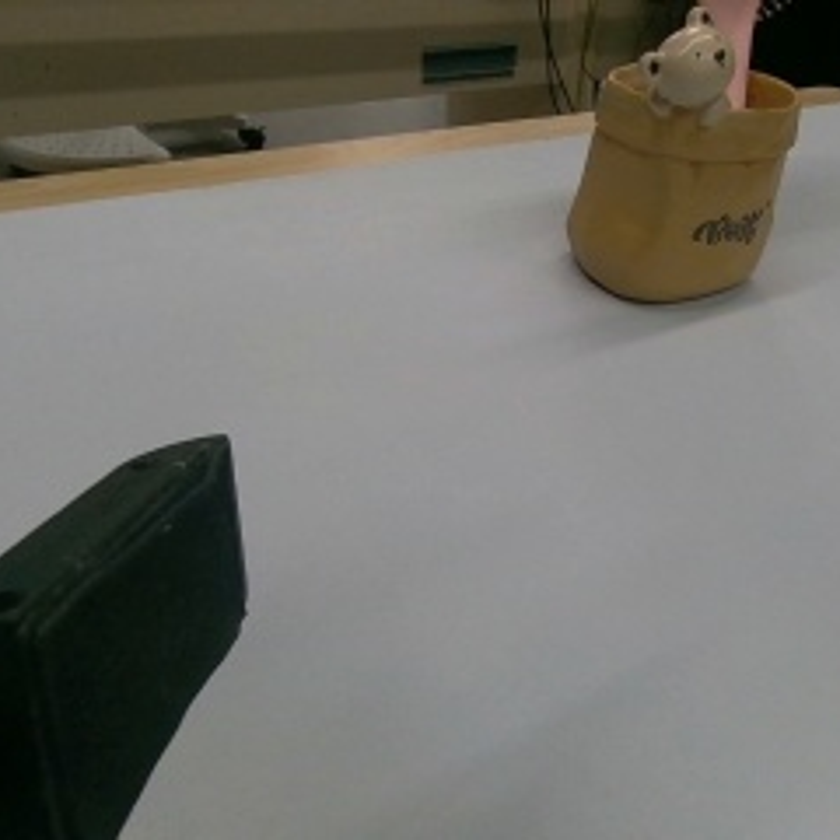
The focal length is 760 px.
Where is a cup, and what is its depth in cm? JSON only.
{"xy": [684, 197], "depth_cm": 28.3}
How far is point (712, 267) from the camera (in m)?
0.30
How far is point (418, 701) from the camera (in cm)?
16.7
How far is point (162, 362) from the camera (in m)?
0.26
